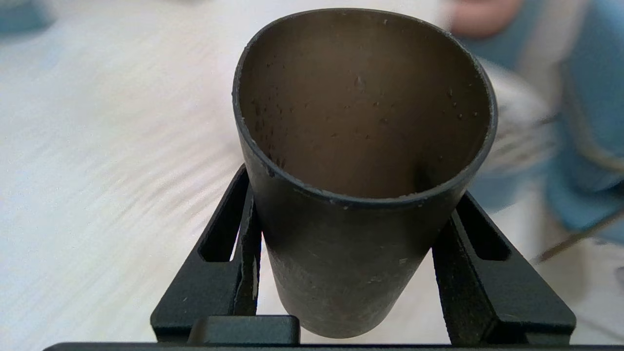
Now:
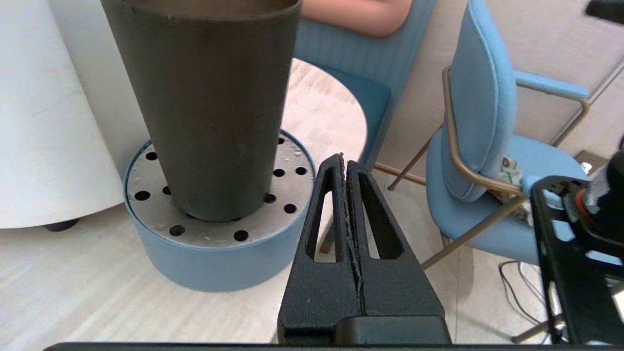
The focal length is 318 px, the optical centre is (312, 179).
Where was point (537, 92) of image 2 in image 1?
out of view
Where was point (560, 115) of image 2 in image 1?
out of view
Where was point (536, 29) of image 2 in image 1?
out of view
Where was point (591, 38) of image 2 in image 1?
out of view
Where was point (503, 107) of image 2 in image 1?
out of view
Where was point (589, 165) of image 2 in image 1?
out of view
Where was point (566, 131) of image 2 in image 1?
out of view
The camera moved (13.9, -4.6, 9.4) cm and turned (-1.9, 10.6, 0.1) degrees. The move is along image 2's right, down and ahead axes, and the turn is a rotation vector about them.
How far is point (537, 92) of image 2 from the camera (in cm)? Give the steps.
In image 1: out of view, so can't triangulate
Depth by eye ≈ 99.8 cm
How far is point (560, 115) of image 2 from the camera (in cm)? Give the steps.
In image 1: out of view, so can't triangulate
Depth by eye ≈ 102.1 cm
